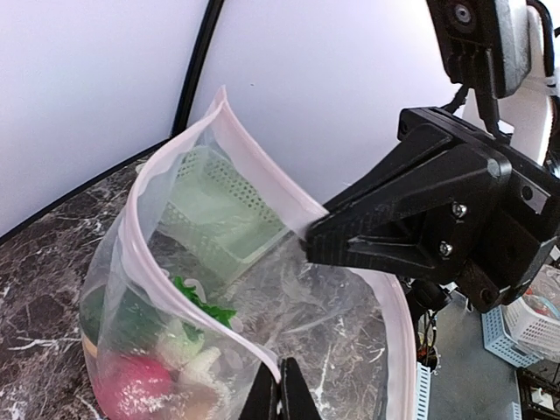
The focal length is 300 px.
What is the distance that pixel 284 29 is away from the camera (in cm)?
62.7

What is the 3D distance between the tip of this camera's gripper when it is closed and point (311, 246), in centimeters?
4.7

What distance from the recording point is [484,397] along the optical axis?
19.18 inches

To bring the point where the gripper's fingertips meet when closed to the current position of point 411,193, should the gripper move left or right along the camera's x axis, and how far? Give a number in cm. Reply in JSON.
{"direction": "right", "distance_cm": 4.8}

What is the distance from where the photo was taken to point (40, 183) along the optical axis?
0.456 m

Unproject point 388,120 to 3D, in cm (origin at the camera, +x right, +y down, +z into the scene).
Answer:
(27.1, -21.4, 64.8)

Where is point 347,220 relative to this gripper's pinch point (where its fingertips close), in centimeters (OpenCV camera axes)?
(2.5, -5.1, 1.5)

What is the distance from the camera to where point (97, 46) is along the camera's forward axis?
423 millimetres

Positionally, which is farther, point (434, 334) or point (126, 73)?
point (434, 334)

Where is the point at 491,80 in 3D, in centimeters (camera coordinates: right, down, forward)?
(8.0, -4.8, 8.3)

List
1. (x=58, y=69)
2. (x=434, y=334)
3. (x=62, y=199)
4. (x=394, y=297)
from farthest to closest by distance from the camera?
1. (x=434, y=334)
2. (x=62, y=199)
3. (x=58, y=69)
4. (x=394, y=297)

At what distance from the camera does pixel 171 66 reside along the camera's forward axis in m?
0.664

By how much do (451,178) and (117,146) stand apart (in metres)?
0.711

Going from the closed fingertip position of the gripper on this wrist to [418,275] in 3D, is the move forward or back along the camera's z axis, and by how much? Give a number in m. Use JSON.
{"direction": "forward", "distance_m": 0.032}

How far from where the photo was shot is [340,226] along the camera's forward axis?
0.353 feet

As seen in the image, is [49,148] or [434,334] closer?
[49,148]

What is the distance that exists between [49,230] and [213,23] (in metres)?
0.620

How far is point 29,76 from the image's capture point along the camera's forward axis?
1.067 feet

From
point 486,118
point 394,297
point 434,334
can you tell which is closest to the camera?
point 486,118

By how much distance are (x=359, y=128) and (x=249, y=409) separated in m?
0.703

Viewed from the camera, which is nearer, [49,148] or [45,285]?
[45,285]

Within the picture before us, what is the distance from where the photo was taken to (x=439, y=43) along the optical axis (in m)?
0.098

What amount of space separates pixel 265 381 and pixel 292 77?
2.345ft

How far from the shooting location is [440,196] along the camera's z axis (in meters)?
0.100

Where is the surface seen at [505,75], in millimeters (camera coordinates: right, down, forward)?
(82, -48, 76)

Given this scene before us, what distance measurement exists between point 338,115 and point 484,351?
2.420ft

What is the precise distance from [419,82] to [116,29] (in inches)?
25.22
